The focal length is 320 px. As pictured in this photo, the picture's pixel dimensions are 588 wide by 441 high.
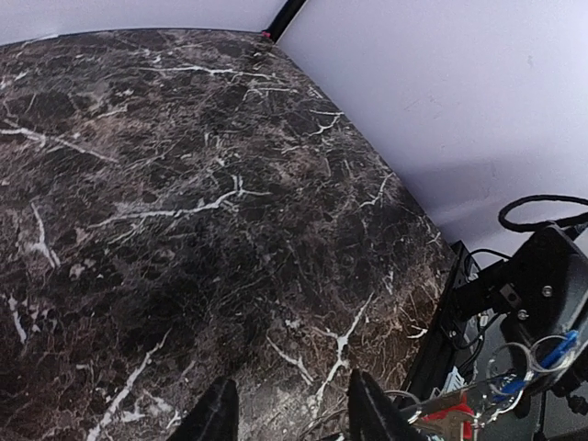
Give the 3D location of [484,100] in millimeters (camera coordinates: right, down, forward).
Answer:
(419, -256, 541)

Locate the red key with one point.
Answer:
[466,428]

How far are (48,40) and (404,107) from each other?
713mm

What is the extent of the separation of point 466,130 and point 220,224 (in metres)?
0.565

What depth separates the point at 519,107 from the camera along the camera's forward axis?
0.498 meters

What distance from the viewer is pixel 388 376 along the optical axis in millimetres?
355

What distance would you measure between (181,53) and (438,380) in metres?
0.674

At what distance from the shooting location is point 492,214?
61.6 centimetres

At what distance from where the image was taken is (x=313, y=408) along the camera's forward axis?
283 mm

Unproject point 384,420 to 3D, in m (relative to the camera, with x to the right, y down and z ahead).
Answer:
(0.024, 0.048, 0.063)

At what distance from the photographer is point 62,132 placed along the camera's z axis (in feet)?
0.923

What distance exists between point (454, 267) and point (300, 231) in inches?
15.68

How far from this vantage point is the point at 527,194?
54.8 cm

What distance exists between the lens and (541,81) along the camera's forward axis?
1.465 ft

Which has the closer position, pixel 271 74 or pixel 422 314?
pixel 422 314

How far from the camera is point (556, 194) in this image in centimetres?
50.5

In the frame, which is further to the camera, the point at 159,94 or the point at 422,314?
the point at 422,314

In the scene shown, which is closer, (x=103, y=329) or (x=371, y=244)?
(x=103, y=329)
